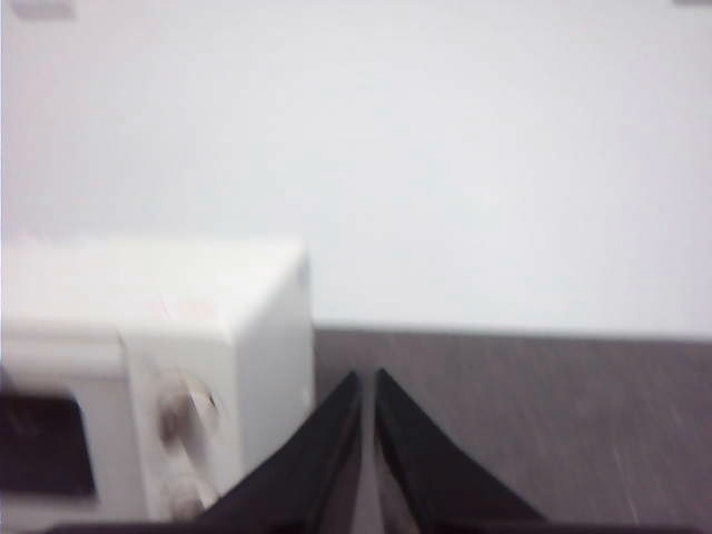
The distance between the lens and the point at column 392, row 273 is 72.9 cm.
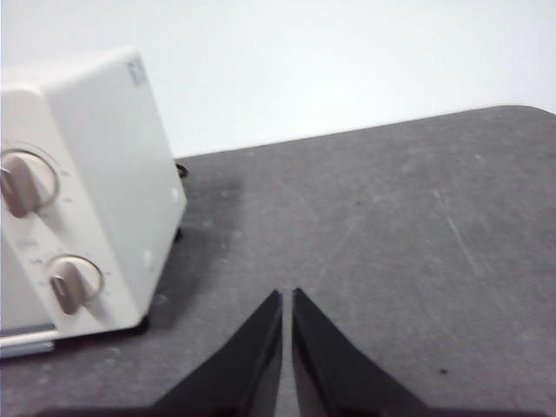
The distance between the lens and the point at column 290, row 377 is 26.5 cm.
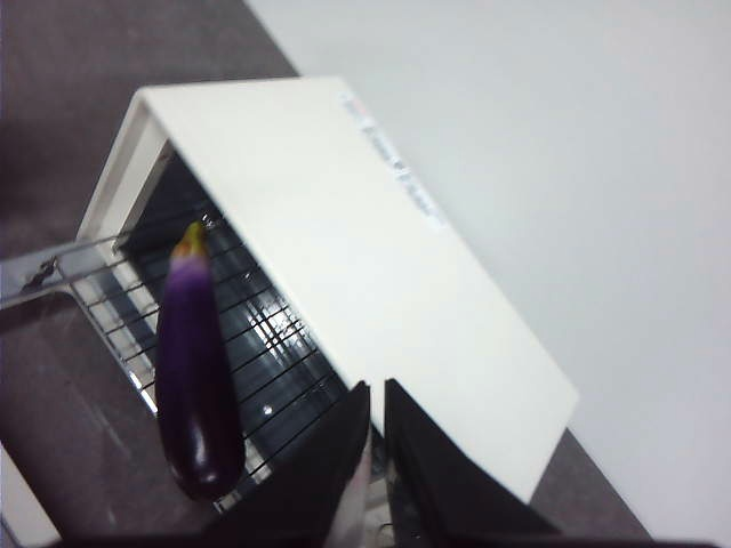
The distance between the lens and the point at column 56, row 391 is 39.0 cm.
